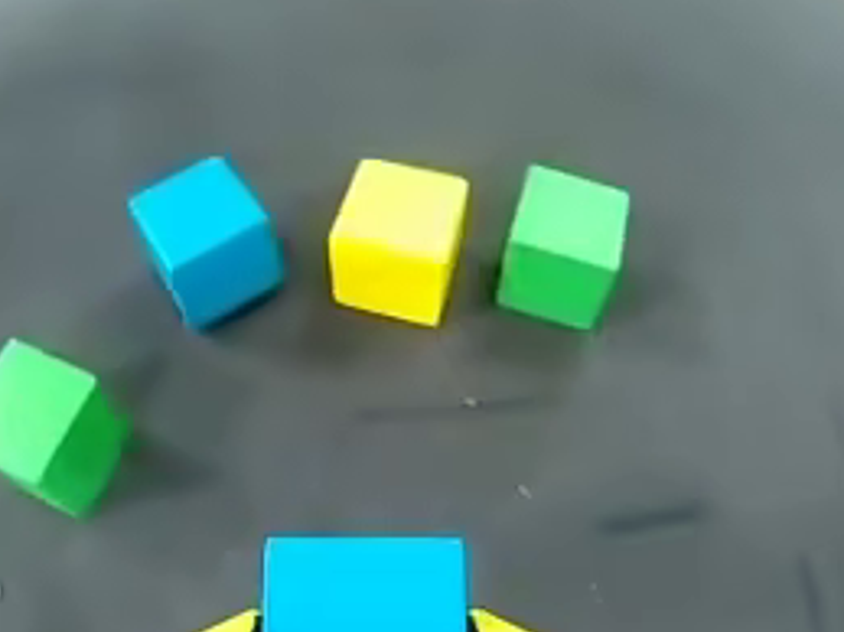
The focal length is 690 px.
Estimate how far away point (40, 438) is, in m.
0.143
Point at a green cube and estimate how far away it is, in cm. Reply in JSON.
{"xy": [37, 418], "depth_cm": 14.5}
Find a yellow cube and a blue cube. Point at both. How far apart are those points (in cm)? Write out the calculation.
Yellow cube: at (402, 216), depth ≈ 17.4 cm
Blue cube: at (363, 614), depth ≈ 9.7 cm
Offset across the image ≈ 7.6 cm
Depth offset = 17.4 - 9.7 = 7.7 cm
Straight-line distance = √(offset across the image² + depth offset²) = √(7.6² + 7.7²) = 10.8 cm
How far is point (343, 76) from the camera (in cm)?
24.2
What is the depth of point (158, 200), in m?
0.176
